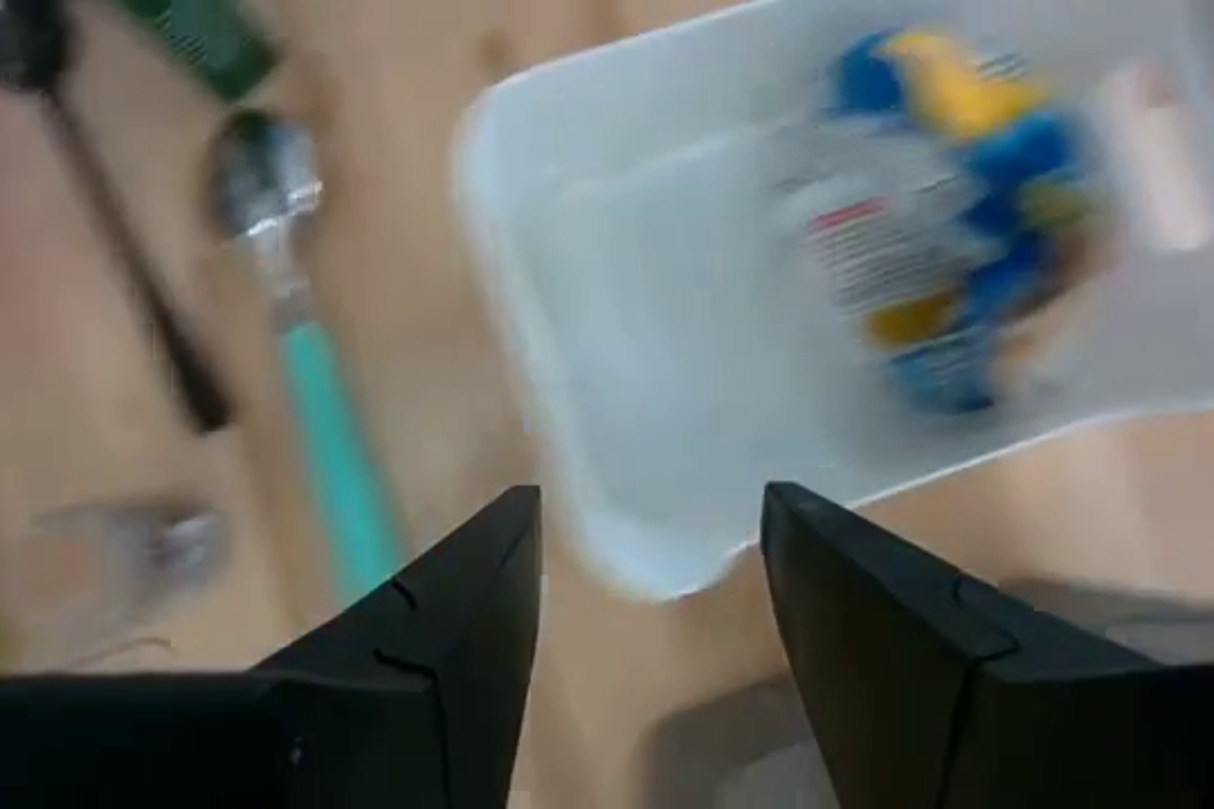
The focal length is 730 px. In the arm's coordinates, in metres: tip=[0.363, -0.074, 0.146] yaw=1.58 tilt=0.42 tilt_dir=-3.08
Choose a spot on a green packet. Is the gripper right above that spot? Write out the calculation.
Green packet: at (221, 66)
Going straight down, the gripper lands at: (640, 479)
Offset right in the image: about -0.148 m
Offset up in the image: about 0.145 m
Image right, in the arm's axes = (cos(yaw), sin(yaw)) = (cos(1.58), sin(1.58)) = (-0.009, 1.000)
Image up, in the arm's axes = (-sin(yaw), cos(yaw)) = (-1.000, -0.009)
Move = offset right * image right + offset up * image up = -0.148 * (-0.009, 1.000) + 0.145 * (-1.000, -0.009) = (-0.144, -0.149) m
Target = tip + move = (0.363, -0.074) + (-0.144, -0.149) = (0.219, -0.223) m
Length of the move = sqrt((-0.144)^2 + (-0.149)^2) = 0.207 m
Lined up (within 0.02 m)? 0.207 >= 0.02, so no
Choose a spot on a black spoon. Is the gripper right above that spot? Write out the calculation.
Black spoon: at (10, 34)
Going straight down, the gripper lands at: (640, 479)
Offset right in the image: about -0.220 m
Offset up in the image: about 0.155 m
Image right, in the arm's axes = (cos(yaw), sin(yaw)) = (cos(1.58), sin(1.58)) = (-0.009, 1.000)
Image up, in the arm's axes = (-sin(yaw), cos(yaw)) = (-1.000, -0.009)
Move = offset right * image right + offset up * image up = -0.220 * (-0.009, 1.000) + 0.155 * (-1.000, -0.009) = (-0.153, -0.221) m
Target = tip + move = (0.363, -0.074) + (-0.153, -0.221) = (0.210, -0.295) m
Length of the move = sqrt((-0.153)^2 + (-0.221)^2) = 0.269 m
Lined up (within 0.02 m)? 0.269 >= 0.02, so no
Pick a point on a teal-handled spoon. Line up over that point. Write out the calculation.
Teal-handled spoon: at (266, 187)
Going straight down, the gripper lands at: (640, 479)
Offset right in the image: about -0.132 m
Offset up in the image: about 0.103 m
Image right, in the arm's axes = (cos(yaw), sin(yaw)) = (cos(1.58), sin(1.58)) = (-0.009, 1.000)
Image up, in the arm's axes = (-sin(yaw), cos(yaw)) = (-1.000, -0.009)
Move = offset right * image right + offset up * image up = -0.132 * (-0.009, 1.000) + 0.103 * (-1.000, -0.009) = (-0.102, -0.133) m
Target = tip + move = (0.363, -0.074) + (-0.102, -0.133) = (0.261, -0.207) m
Length of the move = sqrt((-0.102)^2 + (-0.133)^2) = 0.168 m
Lined up to begin with (within 0.02 m)? 0.168 >= 0.02, so no
